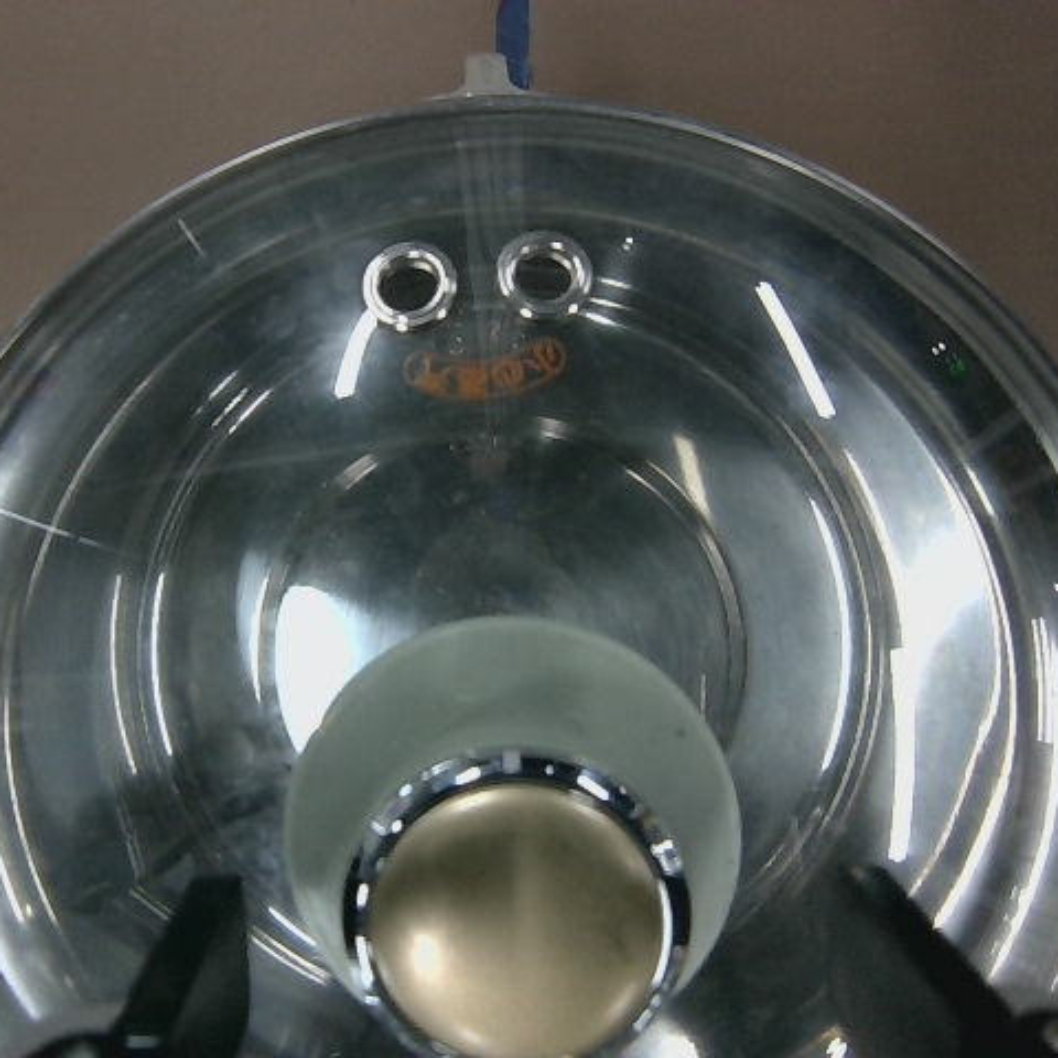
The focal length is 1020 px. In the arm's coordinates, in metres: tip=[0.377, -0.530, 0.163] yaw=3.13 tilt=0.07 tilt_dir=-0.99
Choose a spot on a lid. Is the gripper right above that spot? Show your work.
Lid: at (605, 373)
Spot straight below the gripper: (532, 905)
Gap right in the picture ≈ 0.021 m
Gap up in the picture ≈ 0.093 m
Picture right, in the arm's axes = (cos(yaw), sin(yaw)) = (cos(3.13), sin(3.13)) = (-1.000, 0.012)
Picture up, in the arm's axes = (-sin(yaw), cos(yaw)) = (-0.012, -1.000)
Move = gap right × picture right + gap up × picture up = 0.021 × (-1.000, 0.012) + 0.093 × (-0.012, -1.000) = (-0.022, -0.093) m
New position = tip + move = (0.377, -0.530) + (-0.022, -0.093) = (0.355, -0.623) m
Distance to move = √((-0.022)² + (-0.093)²) = 0.096 m
Lined up (within 0.02 m)? 0.096 ≥ 0.02, so no
